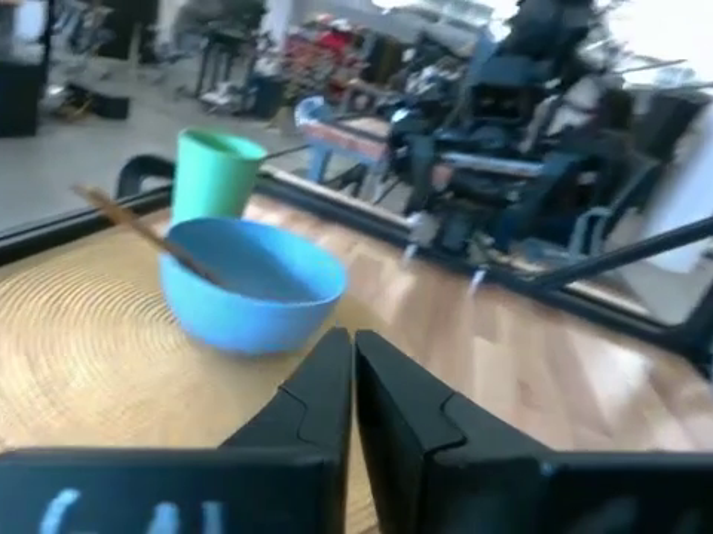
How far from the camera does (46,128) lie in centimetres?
372.6

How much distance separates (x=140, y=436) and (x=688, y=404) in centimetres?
63.8

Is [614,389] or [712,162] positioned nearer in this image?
[614,389]

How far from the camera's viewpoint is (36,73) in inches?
130.09

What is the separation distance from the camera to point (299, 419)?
0.209 ft

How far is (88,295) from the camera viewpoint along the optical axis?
387mm

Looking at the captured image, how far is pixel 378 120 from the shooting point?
2.39 meters

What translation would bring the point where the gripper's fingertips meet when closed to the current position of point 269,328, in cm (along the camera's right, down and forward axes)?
(-6.5, 2.5, 23.8)

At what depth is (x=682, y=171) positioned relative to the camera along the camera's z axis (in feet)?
14.08

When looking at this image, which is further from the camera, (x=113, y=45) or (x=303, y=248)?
(x=113, y=45)

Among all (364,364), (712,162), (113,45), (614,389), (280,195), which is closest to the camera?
(364,364)

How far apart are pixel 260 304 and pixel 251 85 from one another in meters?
5.39

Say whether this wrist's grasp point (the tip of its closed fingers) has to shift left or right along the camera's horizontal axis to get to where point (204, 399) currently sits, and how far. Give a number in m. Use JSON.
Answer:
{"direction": "left", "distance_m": 0.108}

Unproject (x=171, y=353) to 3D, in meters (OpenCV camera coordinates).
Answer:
(-0.143, 0.067, 0.360)

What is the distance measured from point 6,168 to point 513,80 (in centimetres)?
337.1

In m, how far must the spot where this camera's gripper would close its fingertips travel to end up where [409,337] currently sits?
0.43

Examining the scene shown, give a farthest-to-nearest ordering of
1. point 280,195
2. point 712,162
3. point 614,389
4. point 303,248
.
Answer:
point 712,162 → point 280,195 → point 614,389 → point 303,248

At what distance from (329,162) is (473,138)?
159.1 cm

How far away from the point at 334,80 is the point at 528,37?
488.3 centimetres

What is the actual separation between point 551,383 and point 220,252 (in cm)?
38.1

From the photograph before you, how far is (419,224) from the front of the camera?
2.668ft

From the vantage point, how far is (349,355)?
0.293ft

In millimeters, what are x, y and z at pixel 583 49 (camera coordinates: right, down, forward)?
(198, -192, 442)

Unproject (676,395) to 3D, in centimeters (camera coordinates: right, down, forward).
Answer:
(39.8, 16.1, 63.2)

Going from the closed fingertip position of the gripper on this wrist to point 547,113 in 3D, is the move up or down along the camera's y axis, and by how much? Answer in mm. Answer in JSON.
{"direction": "up", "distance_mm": 158}

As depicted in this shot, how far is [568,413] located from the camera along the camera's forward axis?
1.631 feet

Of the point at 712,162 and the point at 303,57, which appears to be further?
the point at 303,57
